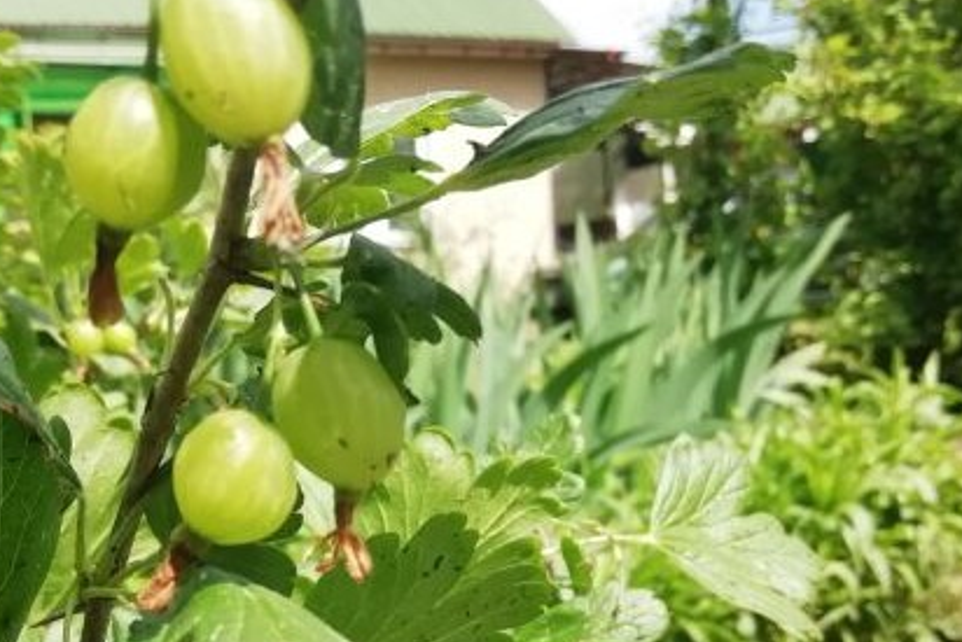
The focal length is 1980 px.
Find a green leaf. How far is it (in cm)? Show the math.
Location: (622, 108)
Endpoints: (440, 187), (785, 52)
Size in the image = sqrt((785 - 440)^2 + (187 - 52)^2) = 370 px
Physical size ≈ 4.4 cm
Depth = focal length * physical size / size in the image = 1980 * 4.4 / 370 = 23.5 cm
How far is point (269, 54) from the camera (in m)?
0.222
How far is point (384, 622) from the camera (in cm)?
25.4
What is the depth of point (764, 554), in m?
0.298
